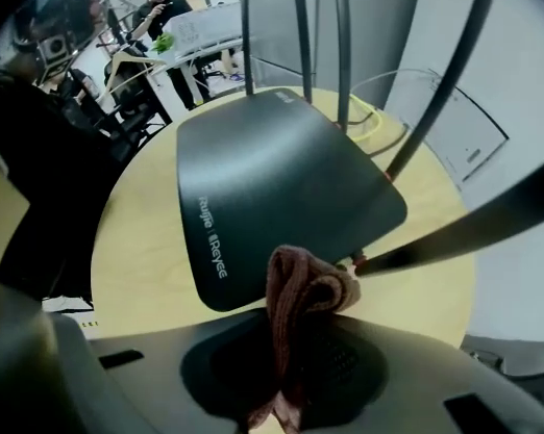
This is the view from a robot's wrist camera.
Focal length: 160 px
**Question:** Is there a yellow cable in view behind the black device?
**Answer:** Yes, there is.

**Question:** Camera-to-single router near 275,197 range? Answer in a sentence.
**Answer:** Looking through the camera, the single router near 275,197 is about 5.0 in away.

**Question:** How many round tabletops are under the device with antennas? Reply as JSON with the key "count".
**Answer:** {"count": 1}

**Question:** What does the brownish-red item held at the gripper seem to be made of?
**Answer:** Knitted or woven fabric

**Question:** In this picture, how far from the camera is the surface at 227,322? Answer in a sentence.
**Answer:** The surface at 227,322 has a depth from the camera of 2.8 in.

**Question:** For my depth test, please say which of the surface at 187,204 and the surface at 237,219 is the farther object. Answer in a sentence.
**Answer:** Of the surface at 187,204 and the surface at 237,219, the camera is farther from the surface at 187,204.

